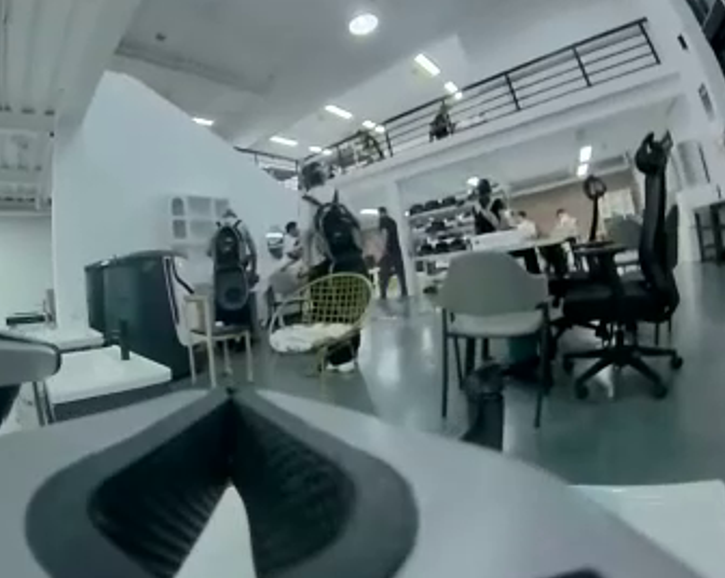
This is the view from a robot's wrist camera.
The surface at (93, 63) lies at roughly 4.2 feet from the camera.
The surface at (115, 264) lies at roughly 6.5 feet from the camera.
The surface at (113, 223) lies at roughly 8.3 feet from the camera.
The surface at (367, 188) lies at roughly 21.1 feet from the camera.
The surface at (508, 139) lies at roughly 16.9 feet from the camera.
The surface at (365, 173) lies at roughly 20.6 feet from the camera.
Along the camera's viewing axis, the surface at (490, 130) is 17.0 feet out.
